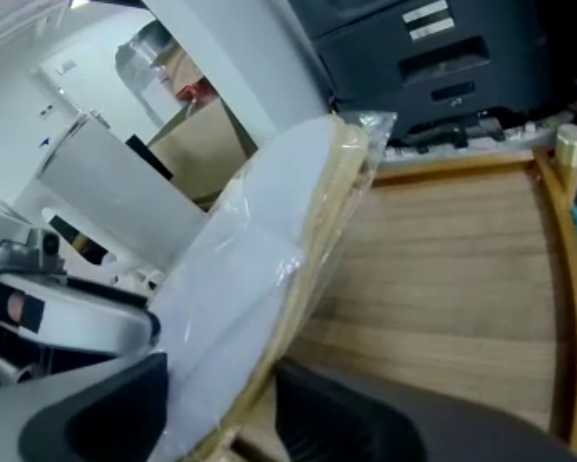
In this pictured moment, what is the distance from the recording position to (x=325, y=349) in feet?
0.628

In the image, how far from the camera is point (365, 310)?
7.75 inches

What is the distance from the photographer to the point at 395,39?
0.484 meters

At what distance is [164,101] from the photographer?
1161mm

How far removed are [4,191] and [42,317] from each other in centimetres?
323.0

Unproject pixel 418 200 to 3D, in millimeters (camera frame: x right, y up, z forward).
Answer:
(122, 29, 233)

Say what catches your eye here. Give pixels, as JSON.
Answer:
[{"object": "slipper pack", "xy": [263, 255]}]

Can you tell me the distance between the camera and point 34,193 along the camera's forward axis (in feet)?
0.645

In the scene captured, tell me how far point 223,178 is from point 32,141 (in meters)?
2.933

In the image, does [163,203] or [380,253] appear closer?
[380,253]

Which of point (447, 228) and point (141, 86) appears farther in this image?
point (141, 86)

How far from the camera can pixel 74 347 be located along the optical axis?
96mm

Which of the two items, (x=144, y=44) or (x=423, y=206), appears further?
(x=144, y=44)

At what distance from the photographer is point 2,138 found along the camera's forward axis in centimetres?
157.4

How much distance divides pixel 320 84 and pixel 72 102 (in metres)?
3.169

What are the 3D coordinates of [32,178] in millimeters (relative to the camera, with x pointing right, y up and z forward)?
(-287, 66, 195)

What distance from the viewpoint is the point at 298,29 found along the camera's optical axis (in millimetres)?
817

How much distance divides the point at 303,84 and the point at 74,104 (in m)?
3.157
